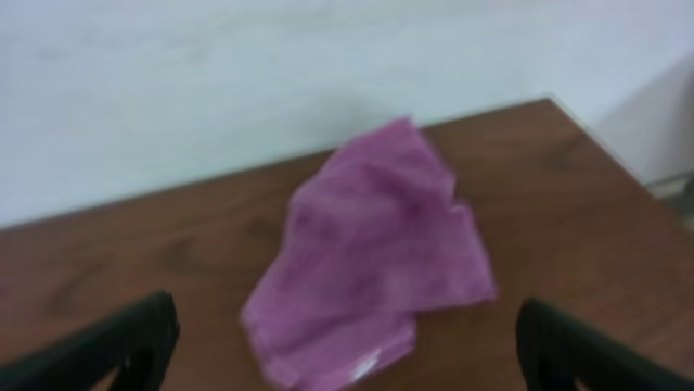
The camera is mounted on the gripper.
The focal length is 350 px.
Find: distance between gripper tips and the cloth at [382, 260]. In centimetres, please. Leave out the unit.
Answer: 21.3
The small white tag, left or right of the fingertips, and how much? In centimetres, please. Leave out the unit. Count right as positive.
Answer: 1.6
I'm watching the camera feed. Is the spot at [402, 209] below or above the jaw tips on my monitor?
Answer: above
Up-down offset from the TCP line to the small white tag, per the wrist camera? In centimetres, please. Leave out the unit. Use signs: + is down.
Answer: 14.4
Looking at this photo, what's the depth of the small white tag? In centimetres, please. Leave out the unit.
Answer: 25.1
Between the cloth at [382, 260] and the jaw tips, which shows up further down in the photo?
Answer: the jaw tips
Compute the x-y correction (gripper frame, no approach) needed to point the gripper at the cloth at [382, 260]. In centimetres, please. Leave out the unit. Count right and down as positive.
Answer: (3.2, 10.7)
